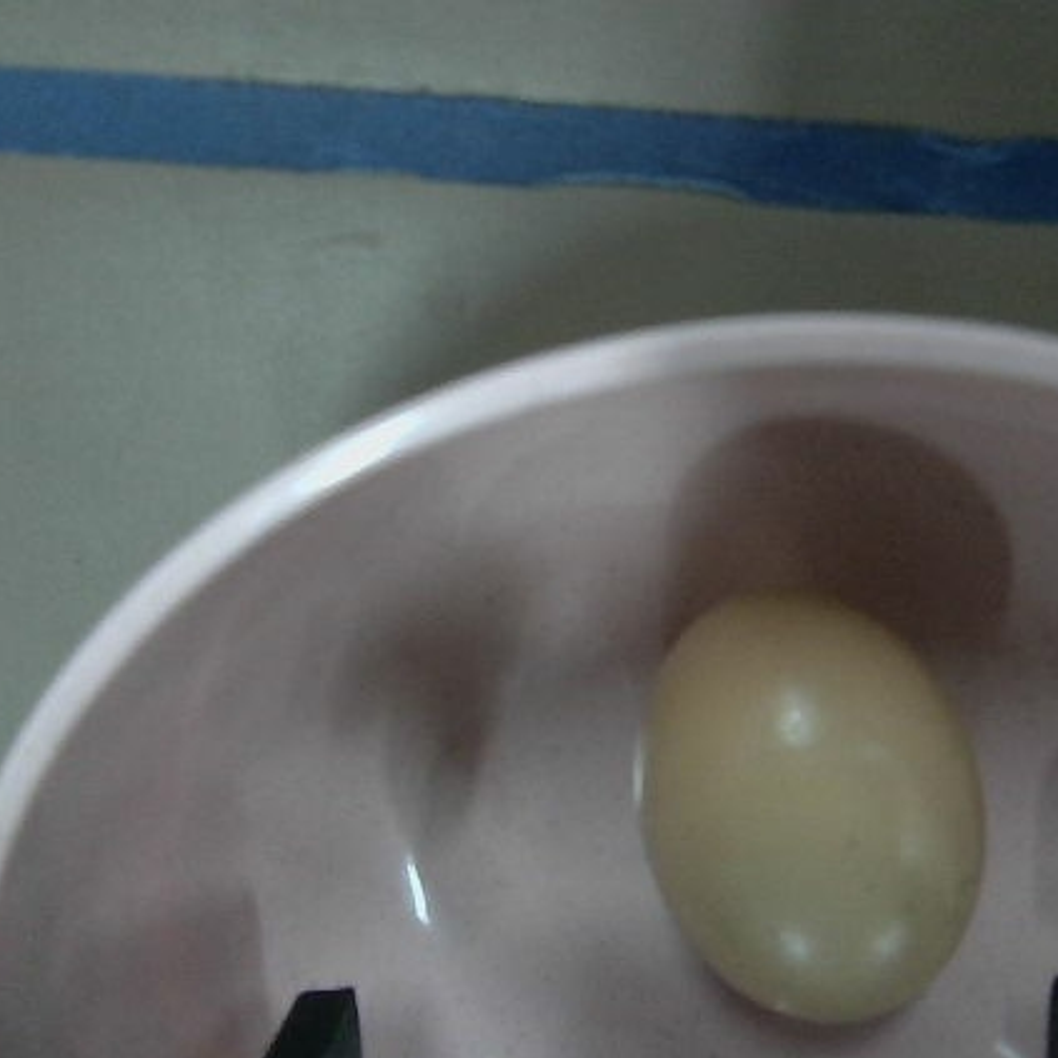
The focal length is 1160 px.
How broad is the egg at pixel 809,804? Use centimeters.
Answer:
The true width of the egg at pixel 809,804 is 4.1 cm.
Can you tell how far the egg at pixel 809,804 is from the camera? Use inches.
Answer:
The camera sees the egg at pixel 809,804 at a depth of 5.3 in.
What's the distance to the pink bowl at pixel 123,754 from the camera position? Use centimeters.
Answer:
The range from the camera to the pink bowl at pixel 123,754 is 12.9 cm.
